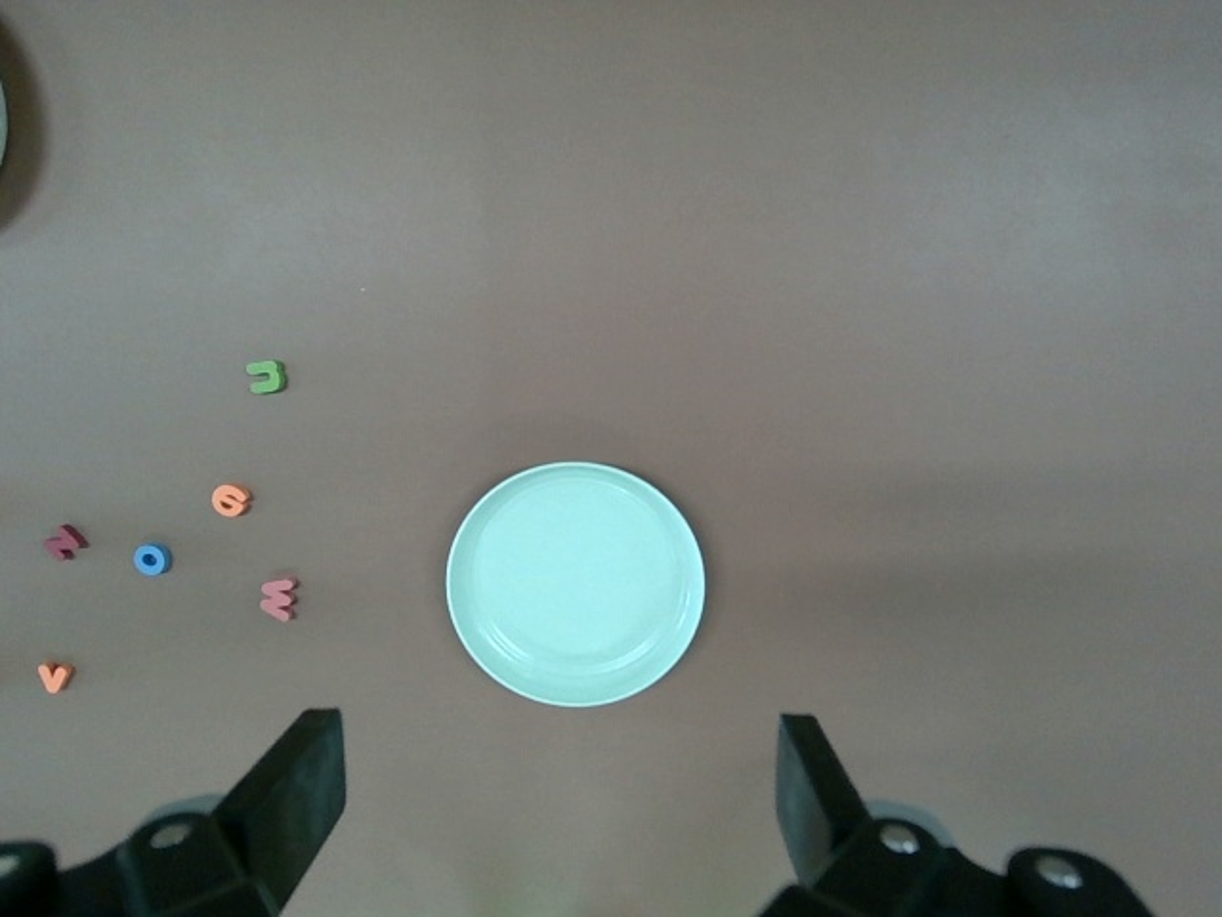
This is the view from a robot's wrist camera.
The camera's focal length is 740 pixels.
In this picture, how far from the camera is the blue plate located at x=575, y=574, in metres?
Roughly 0.584 m from the viewpoint.
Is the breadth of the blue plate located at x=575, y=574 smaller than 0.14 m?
No.
